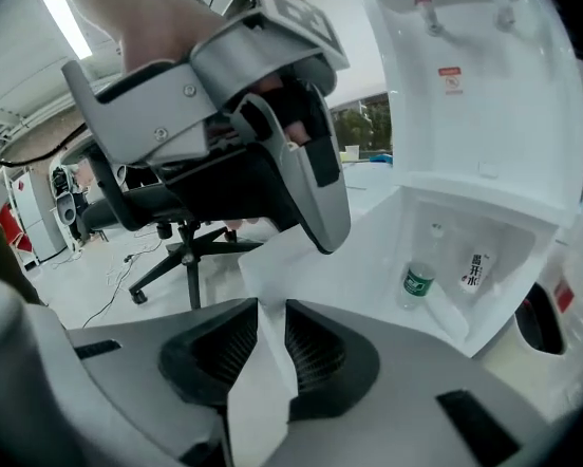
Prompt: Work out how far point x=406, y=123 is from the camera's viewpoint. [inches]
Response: Somewhere near 7.2 inches.

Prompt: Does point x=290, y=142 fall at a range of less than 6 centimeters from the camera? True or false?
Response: False.

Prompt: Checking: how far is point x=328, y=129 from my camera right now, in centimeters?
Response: The camera is 8.7 centimeters from point x=328, y=129.

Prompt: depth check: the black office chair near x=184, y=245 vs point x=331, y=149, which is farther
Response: I'd go with the black office chair near x=184, y=245.

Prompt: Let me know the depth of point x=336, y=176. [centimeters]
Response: It's about 9.8 centimeters away.

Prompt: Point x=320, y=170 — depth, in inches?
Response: Somewhere near 3.7 inches.

